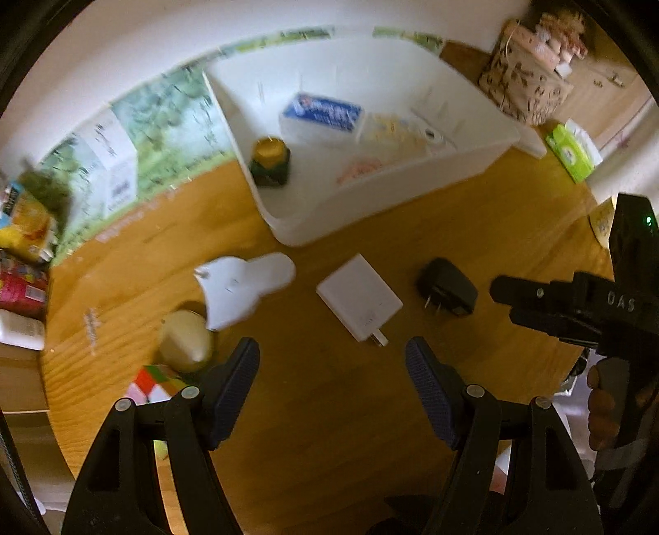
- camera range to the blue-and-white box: 23.7 centimeters.
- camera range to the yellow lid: 20.8 centimeters.
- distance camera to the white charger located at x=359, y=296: 19.3 centimeters.
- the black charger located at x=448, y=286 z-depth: 20.3 centimeters.
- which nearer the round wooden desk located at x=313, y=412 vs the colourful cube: The colourful cube.
